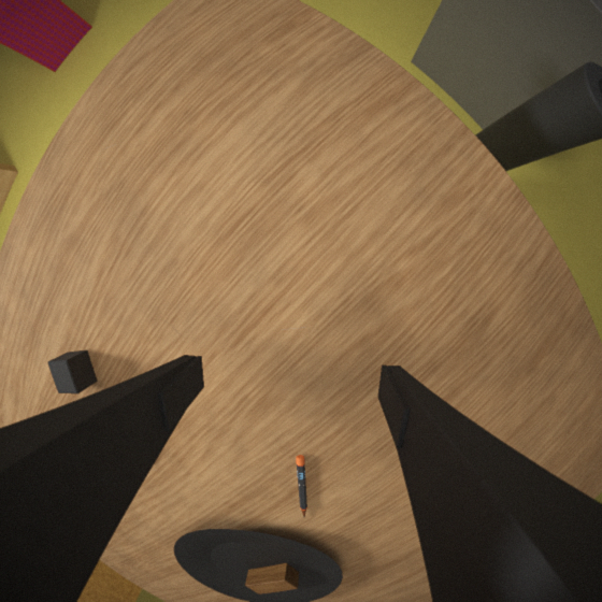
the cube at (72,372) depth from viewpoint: 8.7 inches
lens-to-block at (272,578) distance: 10.5 inches
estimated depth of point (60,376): 8.7 inches
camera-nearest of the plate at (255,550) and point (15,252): point (15,252)
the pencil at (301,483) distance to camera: 10.0 inches
